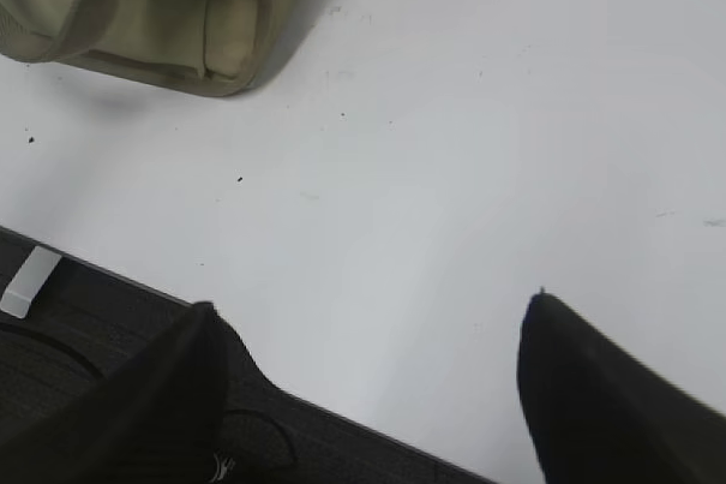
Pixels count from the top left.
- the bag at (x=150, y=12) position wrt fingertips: left by 13.9 centimeters, up by 3.9 centimeters, forward by 31.4 centimeters
